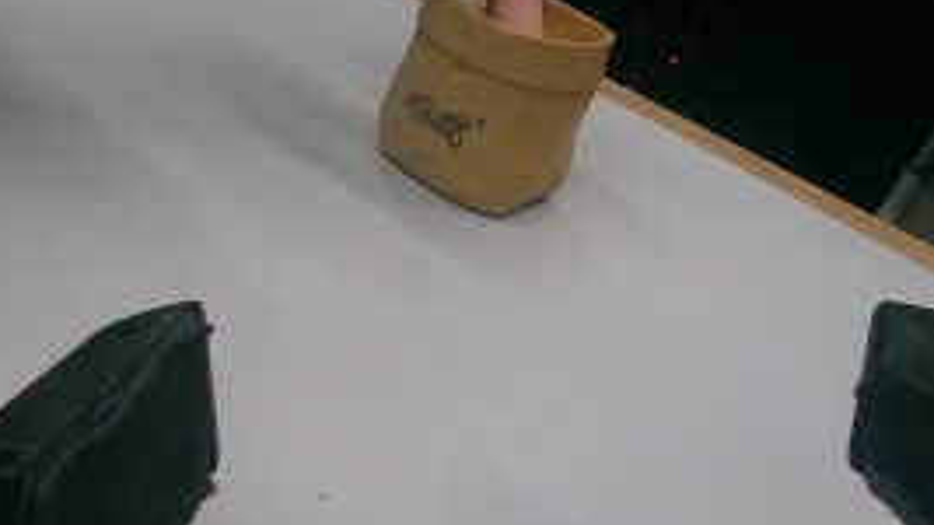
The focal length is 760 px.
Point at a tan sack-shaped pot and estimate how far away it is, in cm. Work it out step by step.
Pixel: (494, 85)
Edges: (405, 60), (576, 130)
Size in the image = sqrt((576 - 405)**2 + (130 - 60)**2) = 185 px
Actual size ~ 7.5 cm
Distance = focal length * actual size / size in the image = 760 * 7.5 / 185 = 30.8 cm
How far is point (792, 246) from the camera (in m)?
0.371
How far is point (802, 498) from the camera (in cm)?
22.4
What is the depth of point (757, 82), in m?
1.687
